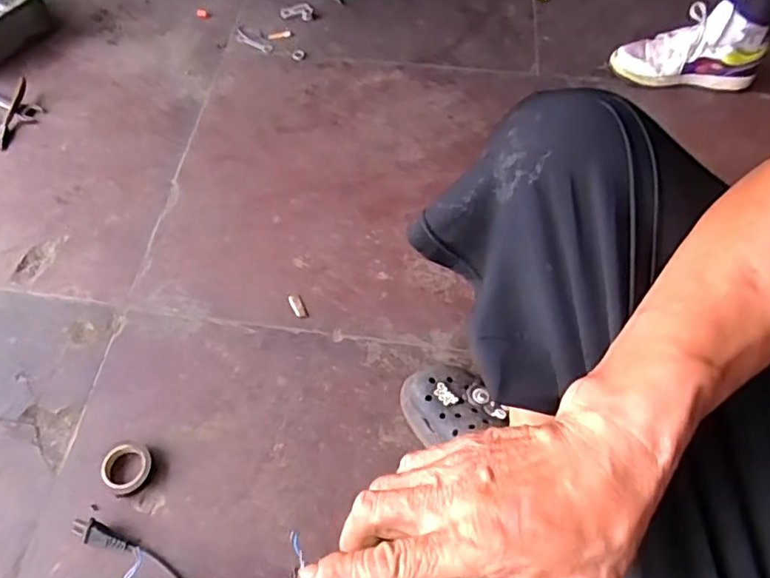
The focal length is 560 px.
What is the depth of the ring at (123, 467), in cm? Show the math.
Opposite edges: (127, 442), (127, 497)
Real size ≈ 6.5 cm
Size in the image = 497 − 442 = 55 px
Depth = focal length × real size ÷ size in the image = 560 × 6.5 ÷ 55 = 66.2 cm
